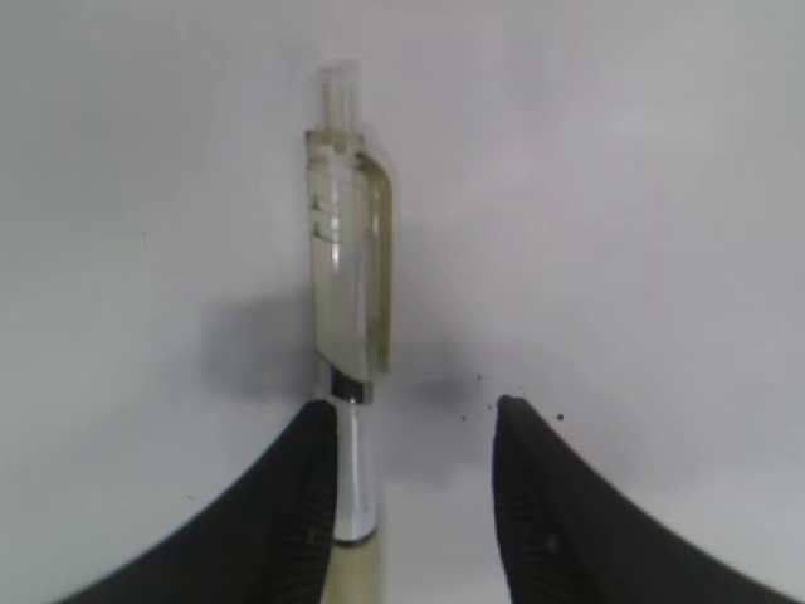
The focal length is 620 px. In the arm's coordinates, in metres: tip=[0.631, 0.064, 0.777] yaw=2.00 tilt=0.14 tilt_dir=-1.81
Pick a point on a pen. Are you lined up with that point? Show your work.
Pen: at (351, 315)
Going straight down, the gripper lands at: (419, 415)
Gap right in the picture ~ -0.013 m
Gap up in the picture ~ 0.025 m
Picture right, in the arm's axes = (cos(yaw), sin(yaw)) = (cos(2.00), sin(2.00)) = (-0.416, 0.909)
Picture up, in the arm's axes = (-sin(yaw), cos(yaw)) = (-0.909, -0.416)
Move = gap right * picture right + gap up * picture up = -0.013 * (-0.416, 0.909) + 0.025 * (-0.909, -0.416) = (-0.017, -0.022) m
Target = tip + move = (0.631, 0.064) + (-0.017, -0.022) = (0.614, 0.042) m
Distance to move = sqrt((-0.017)**2 + (-0.022)**2) = 0.028 m
Lined up (within 0.02 m)? 0.028 >= 0.02, so no
